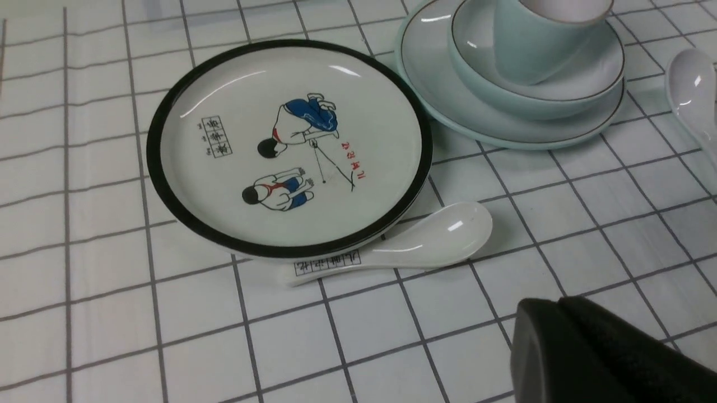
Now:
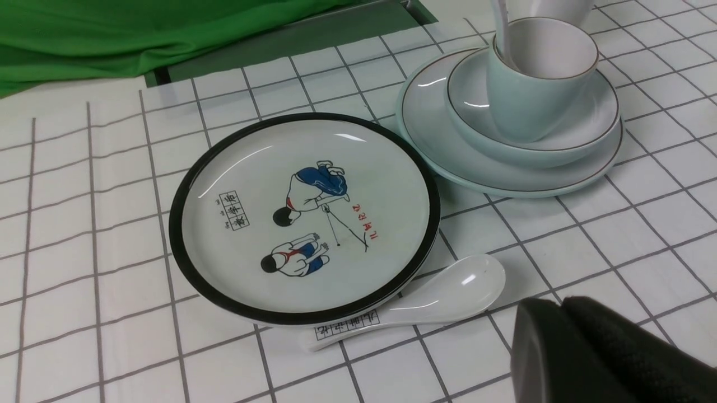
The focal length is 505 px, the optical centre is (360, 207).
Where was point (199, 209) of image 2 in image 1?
[179, 132]
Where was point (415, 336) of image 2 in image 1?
[396, 279]
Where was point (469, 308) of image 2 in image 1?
[452, 255]
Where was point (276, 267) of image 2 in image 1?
[258, 199]
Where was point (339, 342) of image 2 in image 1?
[318, 280]
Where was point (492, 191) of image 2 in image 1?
[485, 139]
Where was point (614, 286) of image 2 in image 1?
[598, 246]
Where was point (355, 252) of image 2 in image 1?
[341, 191]
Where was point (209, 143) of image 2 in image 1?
[194, 63]
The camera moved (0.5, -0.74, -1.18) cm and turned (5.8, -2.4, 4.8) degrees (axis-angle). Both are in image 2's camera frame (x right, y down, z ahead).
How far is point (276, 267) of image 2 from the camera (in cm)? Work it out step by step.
Same point in image 1: (258, 199)
Lens distortion: small
Without the rotation = (258, 199) rotated by (-5.8, 2.4, -4.8) degrees = (281, 258)
Shift in y = 258 - 267 = -9 px, too small to triangulate
Depth: about 34.7 cm
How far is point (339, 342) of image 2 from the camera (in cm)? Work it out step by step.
Same point in image 1: (318, 280)
Lens distortion: small
Without the rotation = (318, 280) rotated by (-5.8, 2.4, -4.8) degrees = (347, 335)
Shift in x = 347 - 339 = 8 px, too small to triangulate
Depth: about 31.8 cm
